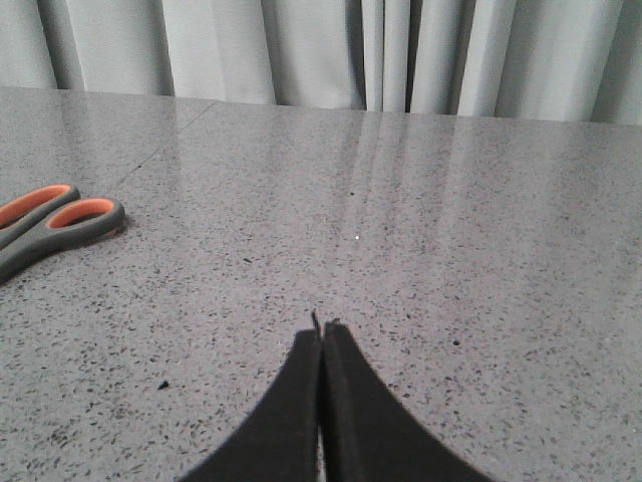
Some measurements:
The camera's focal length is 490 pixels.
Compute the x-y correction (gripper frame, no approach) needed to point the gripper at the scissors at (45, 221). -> 16.6cm left, then 2.9cm down
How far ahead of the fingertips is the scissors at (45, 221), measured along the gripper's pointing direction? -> approximately 18.5cm
